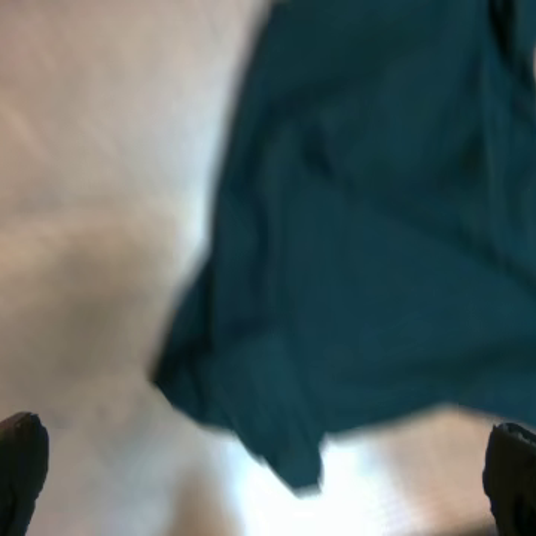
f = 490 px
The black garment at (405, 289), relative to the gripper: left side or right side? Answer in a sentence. Horizontally, the black garment at (405, 289) is offset from the gripper to the right.
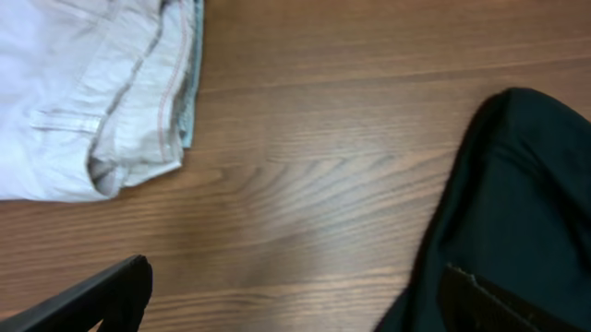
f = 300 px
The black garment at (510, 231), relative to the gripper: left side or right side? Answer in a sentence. Horizontally, the black garment at (510, 231) is offset from the gripper to the right.
